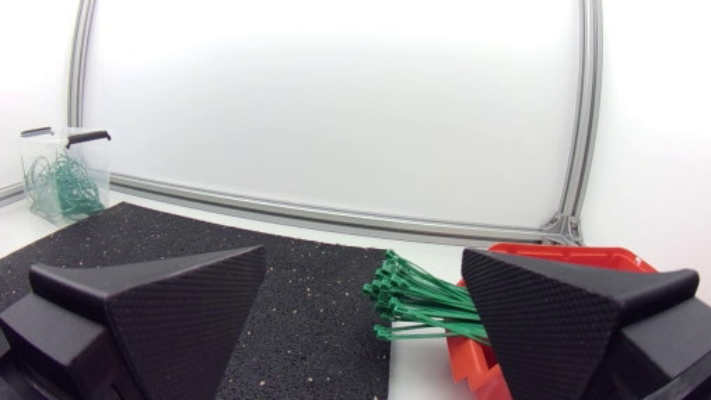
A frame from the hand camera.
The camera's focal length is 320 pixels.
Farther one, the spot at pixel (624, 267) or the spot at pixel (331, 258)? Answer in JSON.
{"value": "spot at pixel (331, 258)"}
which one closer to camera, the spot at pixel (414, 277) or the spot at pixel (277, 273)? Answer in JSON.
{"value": "spot at pixel (414, 277)"}
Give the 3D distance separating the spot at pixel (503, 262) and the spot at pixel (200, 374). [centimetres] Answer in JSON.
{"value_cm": 8.2}
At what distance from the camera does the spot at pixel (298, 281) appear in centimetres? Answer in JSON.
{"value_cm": 41.4}
